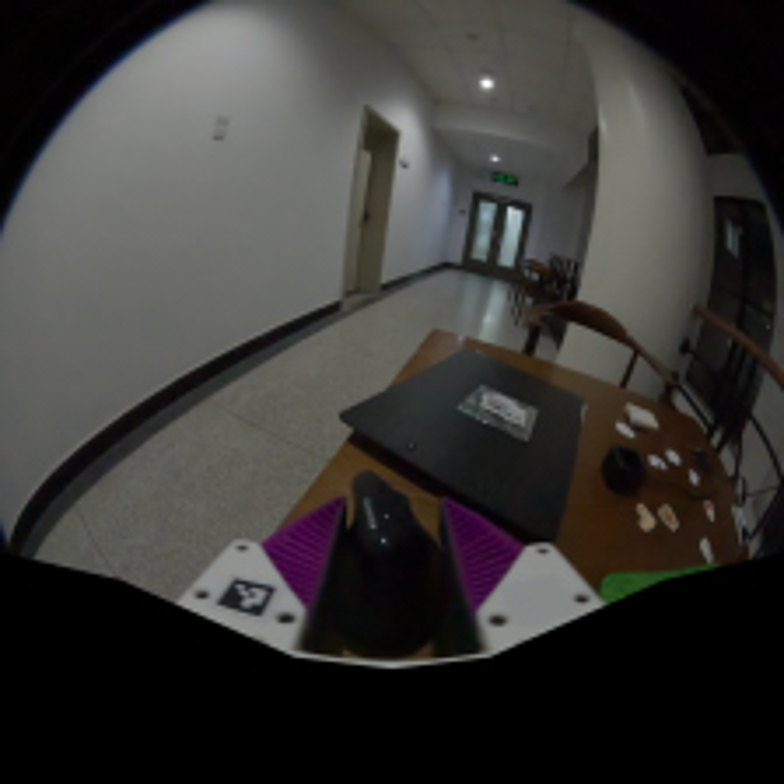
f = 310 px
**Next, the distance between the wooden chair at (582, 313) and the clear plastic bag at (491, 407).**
roughly 0.981 meters

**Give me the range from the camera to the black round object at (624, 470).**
roughly 0.248 meters

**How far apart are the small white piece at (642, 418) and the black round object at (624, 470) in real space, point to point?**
roughly 0.218 meters

